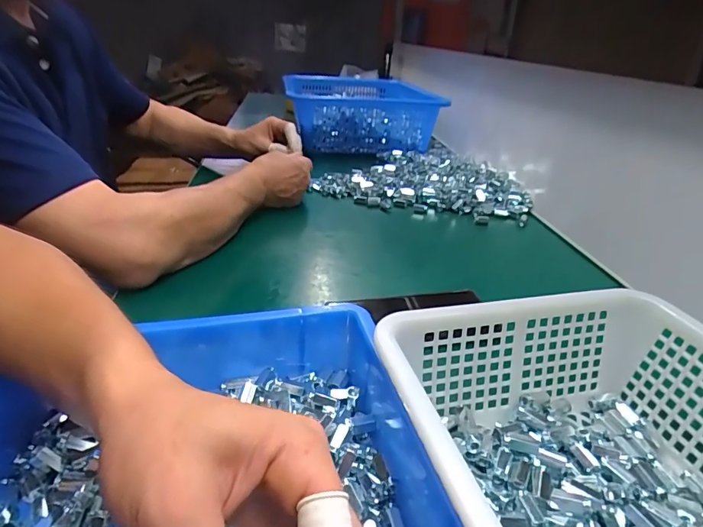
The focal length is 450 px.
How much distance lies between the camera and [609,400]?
34.9 centimetres

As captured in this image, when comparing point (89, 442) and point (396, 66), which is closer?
point (89, 442)

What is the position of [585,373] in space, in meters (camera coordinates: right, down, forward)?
(0.185, 0.086, 0.356)

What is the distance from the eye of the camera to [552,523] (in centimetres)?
25.7

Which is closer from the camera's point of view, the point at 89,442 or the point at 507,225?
the point at 89,442

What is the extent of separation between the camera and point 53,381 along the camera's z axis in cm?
21.8

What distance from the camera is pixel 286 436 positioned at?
0.17 metres

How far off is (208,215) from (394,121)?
638mm

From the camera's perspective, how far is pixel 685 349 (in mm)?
318

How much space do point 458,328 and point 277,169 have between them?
17.03 inches

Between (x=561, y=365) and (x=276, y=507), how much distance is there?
254 mm

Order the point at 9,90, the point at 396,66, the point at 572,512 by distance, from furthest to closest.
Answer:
the point at 396,66 > the point at 9,90 > the point at 572,512

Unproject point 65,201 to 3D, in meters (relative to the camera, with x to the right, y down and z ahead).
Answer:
(-0.269, -0.058, 0.425)

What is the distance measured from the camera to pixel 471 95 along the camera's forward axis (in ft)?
3.08

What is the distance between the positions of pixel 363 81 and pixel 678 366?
1165 millimetres

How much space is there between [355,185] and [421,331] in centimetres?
51.1

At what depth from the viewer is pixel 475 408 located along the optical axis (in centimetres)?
33.4

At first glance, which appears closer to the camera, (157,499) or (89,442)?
(157,499)

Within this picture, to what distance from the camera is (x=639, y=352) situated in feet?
1.13

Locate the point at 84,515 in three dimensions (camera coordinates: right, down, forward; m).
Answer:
(-0.136, 0.128, 0.230)

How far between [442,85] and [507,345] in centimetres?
104.9

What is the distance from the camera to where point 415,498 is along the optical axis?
260 mm

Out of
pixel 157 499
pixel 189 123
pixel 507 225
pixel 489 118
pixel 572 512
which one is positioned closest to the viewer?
pixel 157 499
